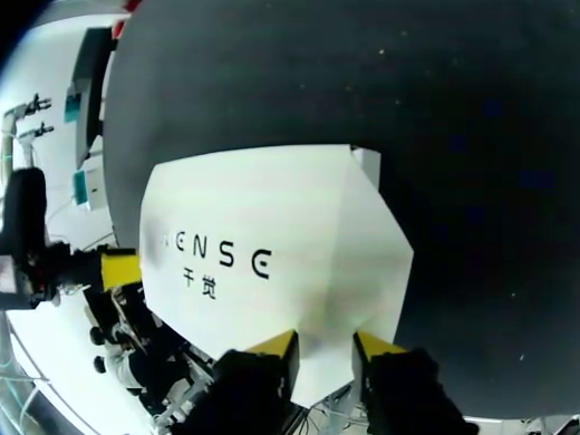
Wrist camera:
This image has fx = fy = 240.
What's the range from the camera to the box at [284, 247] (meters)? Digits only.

0.122

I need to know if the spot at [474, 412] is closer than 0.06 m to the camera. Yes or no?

no

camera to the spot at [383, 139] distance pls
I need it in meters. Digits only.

0.124

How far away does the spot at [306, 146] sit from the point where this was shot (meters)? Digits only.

0.114

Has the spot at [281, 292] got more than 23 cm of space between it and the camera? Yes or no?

no

